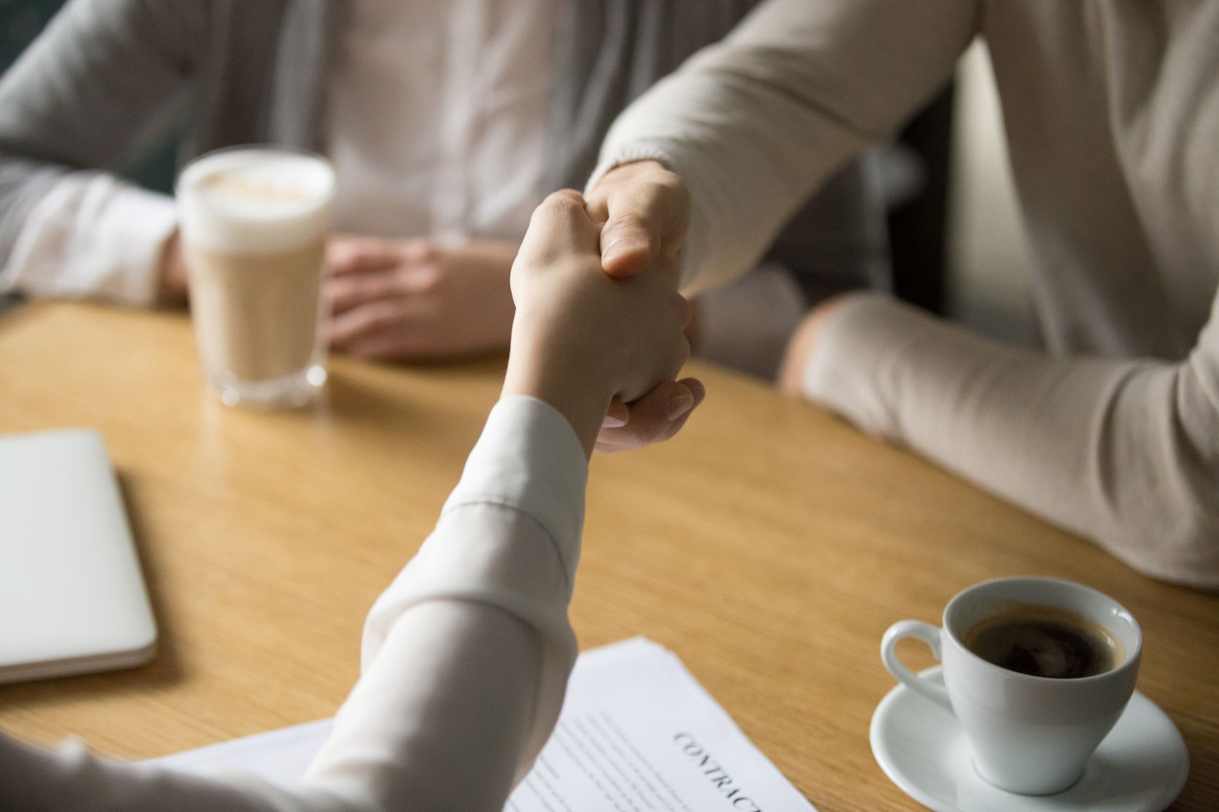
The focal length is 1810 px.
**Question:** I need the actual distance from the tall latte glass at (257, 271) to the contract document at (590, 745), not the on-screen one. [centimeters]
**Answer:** 38

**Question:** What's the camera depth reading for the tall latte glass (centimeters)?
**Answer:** 100

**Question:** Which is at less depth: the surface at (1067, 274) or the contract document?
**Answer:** contract document

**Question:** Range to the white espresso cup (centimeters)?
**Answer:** 69

